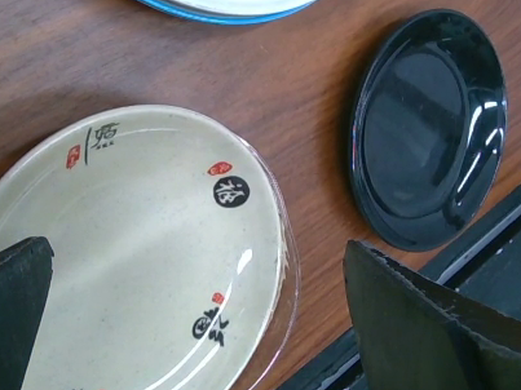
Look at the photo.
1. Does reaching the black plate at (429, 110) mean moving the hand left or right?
right
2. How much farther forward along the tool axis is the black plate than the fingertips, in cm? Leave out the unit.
16
